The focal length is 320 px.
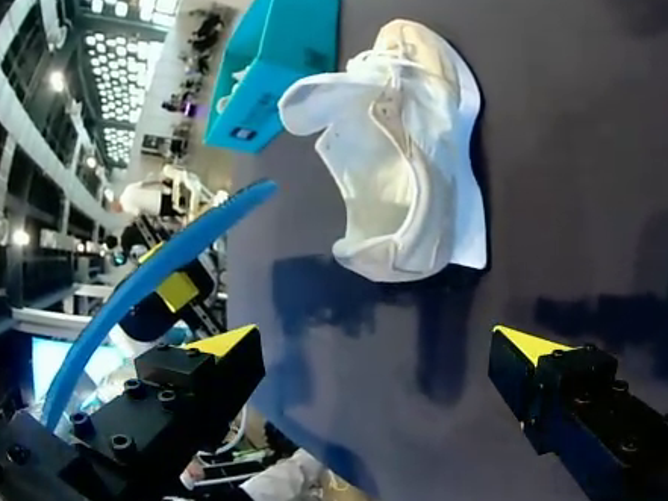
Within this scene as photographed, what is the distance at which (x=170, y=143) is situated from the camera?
6.49m

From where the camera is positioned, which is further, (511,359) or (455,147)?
(455,147)

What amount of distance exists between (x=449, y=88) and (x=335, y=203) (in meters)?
0.25

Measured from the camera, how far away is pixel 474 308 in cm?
26.1

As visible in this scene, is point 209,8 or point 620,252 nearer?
point 620,252

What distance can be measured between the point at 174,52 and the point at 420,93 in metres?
8.07

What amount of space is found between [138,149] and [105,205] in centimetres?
158.0

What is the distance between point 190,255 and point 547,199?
0.25 meters

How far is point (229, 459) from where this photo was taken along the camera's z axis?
2466 mm

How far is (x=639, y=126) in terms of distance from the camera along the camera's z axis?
0.13m

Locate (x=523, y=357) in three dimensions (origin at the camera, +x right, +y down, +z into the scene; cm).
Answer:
(5.7, 3.5, 8.3)

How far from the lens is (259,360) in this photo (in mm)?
108

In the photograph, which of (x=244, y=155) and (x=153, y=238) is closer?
(x=153, y=238)

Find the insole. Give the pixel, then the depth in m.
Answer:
[152,276], 0.158 m

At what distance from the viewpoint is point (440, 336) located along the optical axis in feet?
0.96

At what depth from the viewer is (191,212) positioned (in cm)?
263.5

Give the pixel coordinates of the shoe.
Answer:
(402,162)

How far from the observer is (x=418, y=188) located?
0.699ft

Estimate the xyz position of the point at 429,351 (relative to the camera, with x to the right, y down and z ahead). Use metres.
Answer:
(0.093, 0.105, 0.302)
